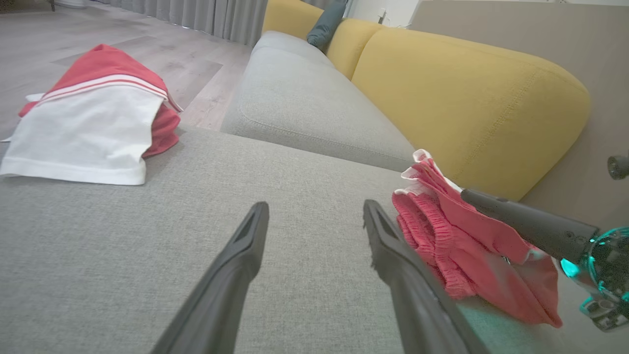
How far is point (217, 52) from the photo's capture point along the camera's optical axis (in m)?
2.386

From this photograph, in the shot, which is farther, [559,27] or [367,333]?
[559,27]

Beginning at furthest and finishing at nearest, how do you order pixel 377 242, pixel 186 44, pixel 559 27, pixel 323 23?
pixel 186 44
pixel 323 23
pixel 559 27
pixel 377 242

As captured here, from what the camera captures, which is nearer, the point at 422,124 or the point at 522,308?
the point at 522,308

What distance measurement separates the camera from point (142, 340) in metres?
0.137

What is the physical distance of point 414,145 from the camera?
812mm

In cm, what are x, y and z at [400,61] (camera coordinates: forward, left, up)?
(102.0, -36.7, 54.4)

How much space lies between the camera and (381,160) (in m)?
0.633

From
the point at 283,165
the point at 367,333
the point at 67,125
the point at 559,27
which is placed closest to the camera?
the point at 367,333

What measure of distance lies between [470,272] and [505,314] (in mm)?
76

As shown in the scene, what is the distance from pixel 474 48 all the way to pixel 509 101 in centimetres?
26.5

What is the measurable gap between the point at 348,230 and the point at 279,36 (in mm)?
2154

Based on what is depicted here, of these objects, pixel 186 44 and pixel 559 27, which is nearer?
pixel 559 27

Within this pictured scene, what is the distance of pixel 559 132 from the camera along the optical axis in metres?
0.583

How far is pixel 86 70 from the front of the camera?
239mm

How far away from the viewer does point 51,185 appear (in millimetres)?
199

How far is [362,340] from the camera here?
0.578 ft

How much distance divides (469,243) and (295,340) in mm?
174

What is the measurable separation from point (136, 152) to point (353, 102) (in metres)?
0.735

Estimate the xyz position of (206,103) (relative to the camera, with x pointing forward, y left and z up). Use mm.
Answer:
(1325, 603, 469)

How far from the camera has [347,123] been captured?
64.8 cm

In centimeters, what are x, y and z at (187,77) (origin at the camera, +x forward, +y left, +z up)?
(155.7, 83.7, 72.4)

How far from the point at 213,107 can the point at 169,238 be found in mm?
1277
